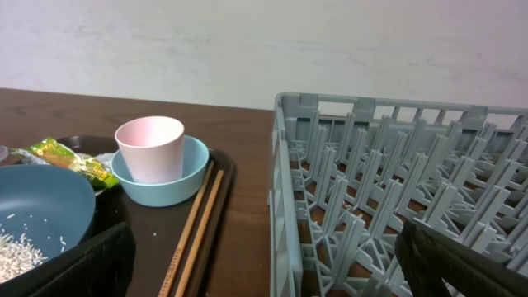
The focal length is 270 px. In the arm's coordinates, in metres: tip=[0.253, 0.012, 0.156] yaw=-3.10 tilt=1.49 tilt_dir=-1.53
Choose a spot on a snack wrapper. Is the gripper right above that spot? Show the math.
Snack wrapper: at (50, 153)
Spot straight below the gripper: below the picture
Offset right in the picture ≈ -0.267 m
Offset up in the picture ≈ 0.222 m
Picture right, in the arm's axes = (cos(yaw), sin(yaw)) = (cos(-3.10), sin(-3.10)) = (-0.999, -0.042)
Picture up, in the arm's axes = (-sin(yaw), cos(yaw)) = (0.042, -0.999)
Move = offset right × picture right + offset up × picture up = -0.267 × (-0.999, -0.042) + 0.222 × (0.042, -0.999) = (0.276, -0.211) m
Target = tip + move = (0.253, 0.012) + (0.276, -0.211) = (0.529, -0.199) m
Length of the move = √(0.276² + (-0.211)²) = 0.347 m
Lined up (within 0.02 m)? 0.347 ≥ 0.02, so no
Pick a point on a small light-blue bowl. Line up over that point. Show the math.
Small light-blue bowl: at (160, 195)
Spot straight below the gripper: below the picture
Offset right in the picture ≈ -0.115 m
Offset up in the picture ≈ 0.177 m
Picture right, in the arm's axes = (cos(yaw), sin(yaw)) = (cos(-3.10), sin(-3.10)) = (-0.999, -0.042)
Picture up, in the arm's axes = (-sin(yaw), cos(yaw)) = (0.042, -0.999)
Move = offset right × picture right + offset up × picture up = -0.115 × (-0.999, -0.042) + 0.177 × (0.042, -0.999) = (0.122, -0.172) m
Target = tip + move = (0.253, 0.012) + (0.122, -0.172) = (0.375, -0.160) m
Length of the move = √(0.122² + (-0.172)²) = 0.211 m
Lined up before the move (within 0.02 m)? 0.211 ≥ 0.02, so no
